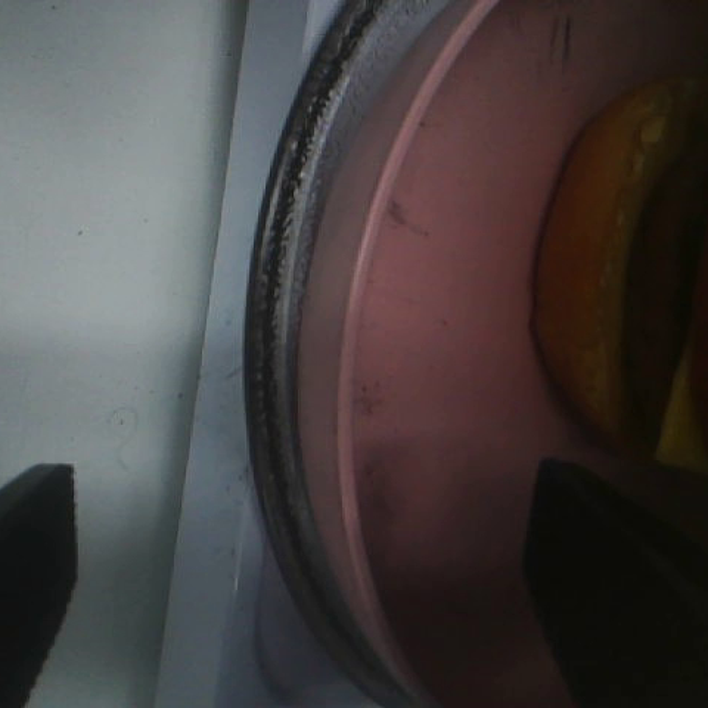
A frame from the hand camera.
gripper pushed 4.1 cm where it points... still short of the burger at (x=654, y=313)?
Yes
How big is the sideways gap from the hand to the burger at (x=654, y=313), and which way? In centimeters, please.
8.8 cm right
